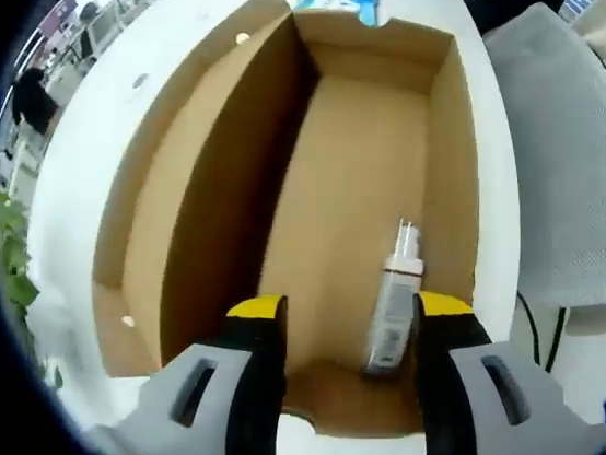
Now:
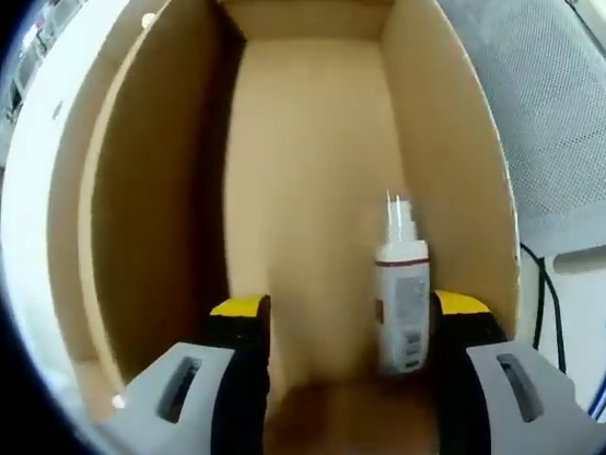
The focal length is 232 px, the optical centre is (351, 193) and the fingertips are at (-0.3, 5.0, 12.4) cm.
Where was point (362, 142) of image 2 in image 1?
[395, 177]
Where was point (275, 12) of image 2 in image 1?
[347, 57]
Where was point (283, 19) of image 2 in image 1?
[353, 65]
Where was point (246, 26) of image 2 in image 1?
[322, 65]
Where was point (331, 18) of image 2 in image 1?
[391, 70]
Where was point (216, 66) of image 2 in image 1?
[293, 93]
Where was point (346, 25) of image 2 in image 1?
[402, 78]
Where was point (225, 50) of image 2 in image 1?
[302, 82]
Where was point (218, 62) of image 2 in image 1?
[295, 91]
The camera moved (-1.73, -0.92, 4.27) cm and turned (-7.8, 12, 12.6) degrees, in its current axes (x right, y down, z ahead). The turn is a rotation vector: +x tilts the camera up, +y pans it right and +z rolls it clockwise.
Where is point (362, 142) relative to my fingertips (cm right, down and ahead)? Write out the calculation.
In image 1: (395, 177)
Lens distortion: small
Without the rotation = (395, 177) rotated by (7.8, -12, -12.6) degrees = (339, 141)
Disparity in x = 339 - 362 = -23 px
Pixels from centre = 339 - 351 = -12 px
Depth = (focal length × move right - pixels from centre × move ahead) / disparity = (232 × (-1.73) - (-12) × 4.27) / (-23) = (-401.36 - (-51.24)) / (-23) = -350.12 / (-23) = 15.2 cm
Right of the camera = (x - centre x) × depth / focal length = (362 - 351) × 15.2 / 232 = 0.7 cm
Down from the camera = (y - centre y) × depth / focal length = (142 - 193) × 15.2 / 232 = -3.3 cm
From the fingertips = (right, down, depth) - fingertips = (0.7, -3.3, 15.2) - (-0.3, 5.0, 12.4) = (1.0, -8.3, 2.8) cm
Between the fingers? no
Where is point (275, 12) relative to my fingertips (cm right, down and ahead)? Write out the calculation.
In image 1: (347, 57)
Lens distortion: too large to triangulate
Depth by eye ≈ 13.9 cm
Right of the camera ≈ -6.2 cm
Down from the camera ≈ -14.8 cm
From the fingertips = (right, down, depth) - fingertips = (-6.2, -14.8, 13.9) - (-0.3, 5.0, 12.4) = (-5.9, -19.8, 1.5) cm
Between the fingers? no
